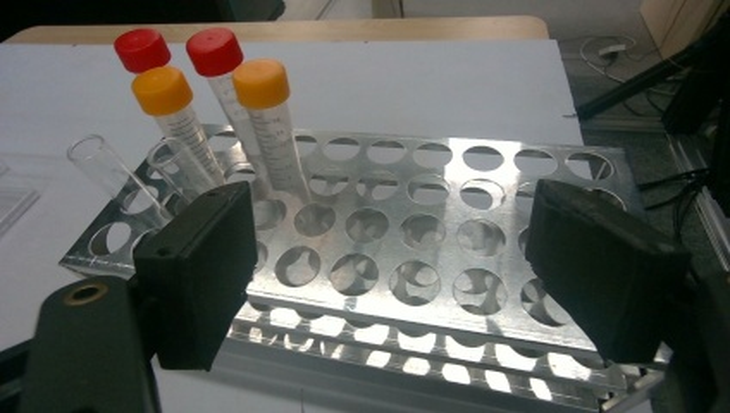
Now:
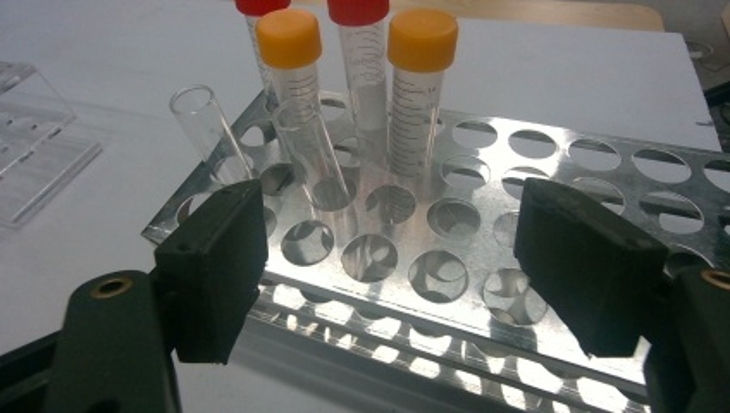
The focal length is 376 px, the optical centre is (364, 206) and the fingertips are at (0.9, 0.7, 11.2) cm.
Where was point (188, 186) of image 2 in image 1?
[101, 220]
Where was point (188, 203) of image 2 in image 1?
[104, 233]
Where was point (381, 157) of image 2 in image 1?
[266, 177]
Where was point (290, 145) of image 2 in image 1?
[176, 177]
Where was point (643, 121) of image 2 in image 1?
[521, 119]
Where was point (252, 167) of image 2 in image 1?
[157, 197]
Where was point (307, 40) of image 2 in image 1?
[175, 91]
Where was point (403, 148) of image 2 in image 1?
[273, 168]
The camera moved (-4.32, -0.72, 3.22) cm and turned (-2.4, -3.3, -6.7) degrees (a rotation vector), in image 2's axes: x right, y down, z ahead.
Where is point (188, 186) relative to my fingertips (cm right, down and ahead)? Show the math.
Match in image 1: (101, 220)
Lens distortion: small
With the camera's turn undone = (101, 220) rotated by (2.4, 3.3, 6.7) degrees = (133, 176)
Disparity in x = 133 - 188 = -55 px
Pixels from centre = 133 - 364 = -231 px
Depth = (focal length * move right - pixels from centre * move ahead) / disparity = (376 * (-4.32) - (-231) * 3.22) / (-55) = (-1624.32 - (-743.82)) / (-55) = -880.5 / (-55) = 16.0 cm
Right of the camera = (x - centre x) * depth / focal length = (188 - 364) * 16.0 / 376 = -7.5 cm
Down from the camera = (y - centre y) * depth / focal length = (186 - 206) * 16.0 / 376 = -0.9 cm
From the fingertips = (right, down, depth) - fingertips = (-7.5, -0.9, 16.0) - (0.9, 0.7, 11.2) = (-8.4, -1.6, 4.8) cm
Would the fingertips close on that exact spot? no
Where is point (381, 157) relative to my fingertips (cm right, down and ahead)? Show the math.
Match in image 1: (266, 177)
Lens distortion: small
With the camera's turn undone = (266, 177) rotated by (2.4, 3.3, 6.7) degrees = (293, 152)
Disparity in x = 293 - 381 = -88 px
Pixels from centre = 293 - 364 = -71 px
Depth = (focal length * move right - pixels from centre * move ahead) / disparity = (376 * (-4.32) - (-71) * 3.22) / (-88) = (-1624.32 - (-228.62)) / (-88) = -1395.7 / (-88) = 15.9 cm
Right of the camera = (x - centre x) * depth / focal length = (381 - 364) * 15.9 / 376 = 0.7 cm
Down from the camera = (y - centre y) * depth / focal length = (157 - 206) * 15.9 / 376 = -2.1 cm
From the fingertips = (right, down, depth) - fingertips = (0.7, -2.1, 15.9) - (0.9, 0.7, 11.2) = (-0.2, -2.8, 4.7) cm
Would the fingertips close on that exact spot? no
